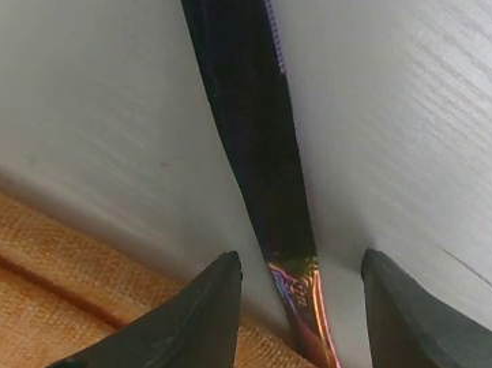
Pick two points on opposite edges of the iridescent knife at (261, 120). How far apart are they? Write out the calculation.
Actual size ≈ 2.0 cm
Edges: (219, 132), (291, 112)
Size in the image = sqrt((291 - 219)^2 + (132 - 112)^2) = 75 px
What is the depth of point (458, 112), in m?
0.137
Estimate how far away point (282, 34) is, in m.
0.127
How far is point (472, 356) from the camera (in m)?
0.079
